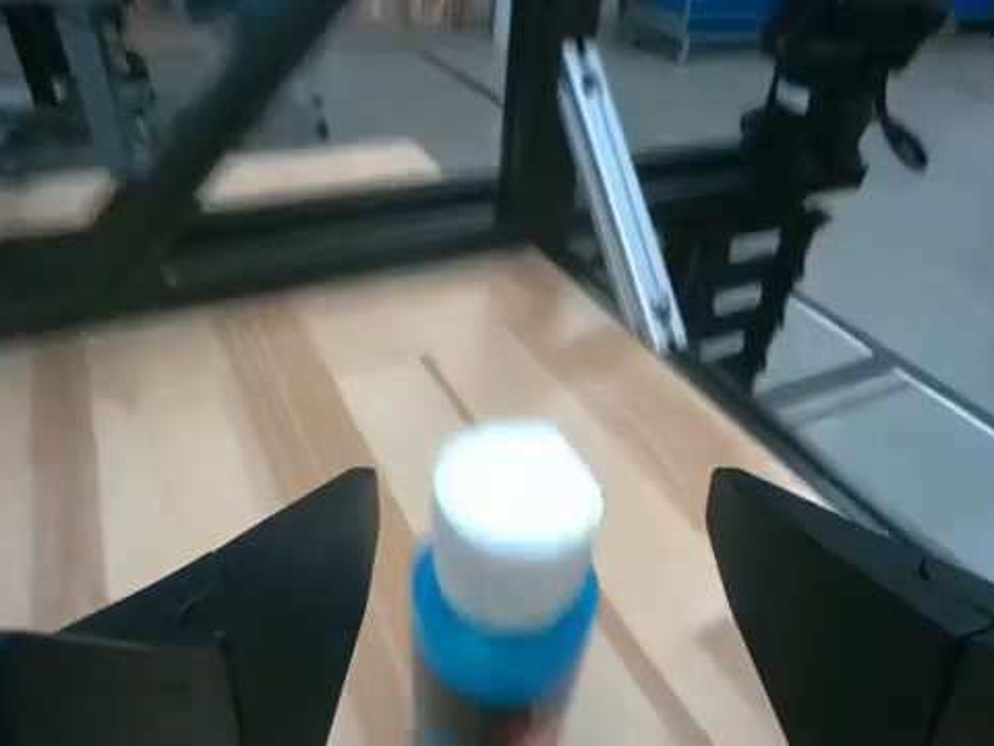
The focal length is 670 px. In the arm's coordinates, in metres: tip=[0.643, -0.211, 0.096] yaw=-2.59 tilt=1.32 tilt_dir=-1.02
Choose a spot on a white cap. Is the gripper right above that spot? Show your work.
White cap: pixel (516, 498)
Spot straight below the gripper: (556, 496)
Gap right in the image ≈ -0.006 m
Gap up in the image ≈ -0.007 m
Image right, in the arm's axes = (cos(yaw), sin(yaw)) = (cos(-2.59), sin(-2.59)) = (-0.852, -0.524)
Image up, in the arm's axes = (-sin(yaw), cos(yaw)) = (0.524, -0.852)
Move = gap right · image right + gap up · image up = -0.006 · (-0.852, -0.524) + (-0.007) · (0.524, -0.852) = (0.001, 0.009) m
Goal = tip + move = (0.643, -0.211) + (0.001, 0.009) = (0.644, -0.202) m
Length of the move = √(0.001² + 0.009²) = 0.009 m
Lined up (within 0.02 m)? 0.009 < 0.02, so yes
